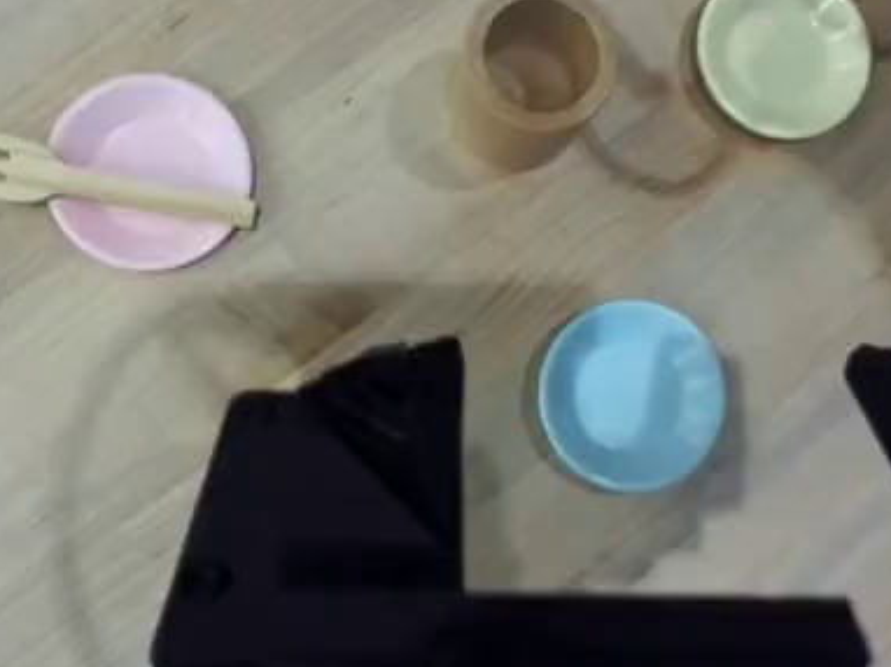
### What depth does the camera see the wooden fork seen at (103, 185) at?
(A) 17.8 centimetres
(B) 32.7 centimetres
B

### What depth does the camera see the blue plate seen at (635, 390) at?
(A) 52.3 centimetres
(B) 35.8 centimetres
B

### What depth does the camera see the pink plate seen at (150, 166) at?
(A) 19.2 centimetres
(B) 108.4 centimetres
(C) 34.2 centimetres
(D) 60.9 centimetres
C

### Hey, how wide's the blue plate seen at (635, 390)?
(A) 14.0 centimetres
(B) 4.6 centimetres
(C) 8.0 centimetres
(D) 24.4 centimetres
C

